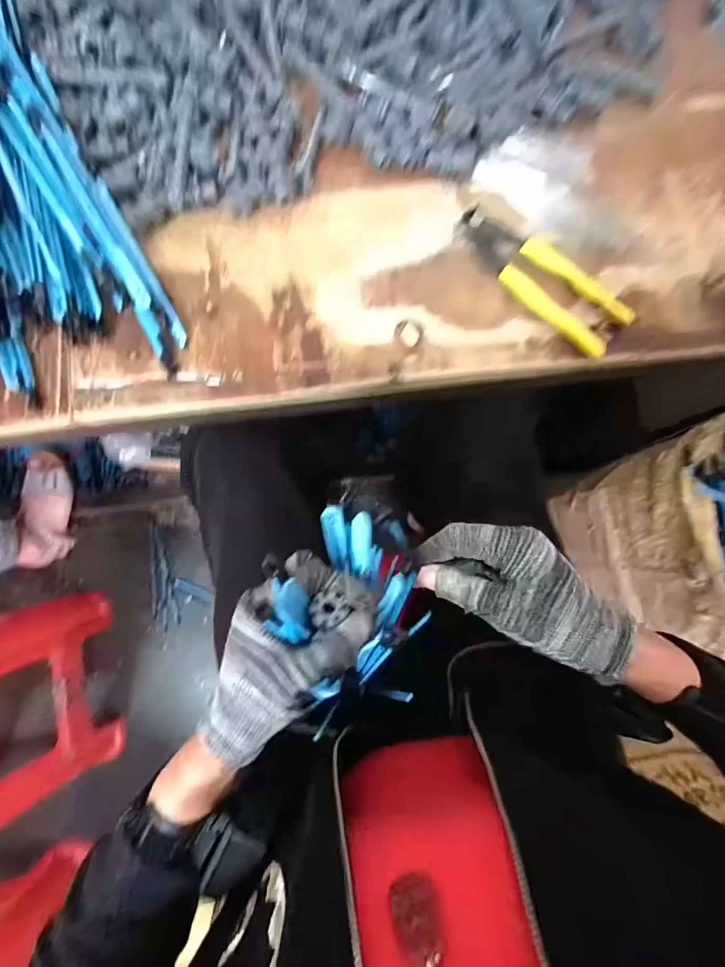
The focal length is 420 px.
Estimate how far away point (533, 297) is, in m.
0.337
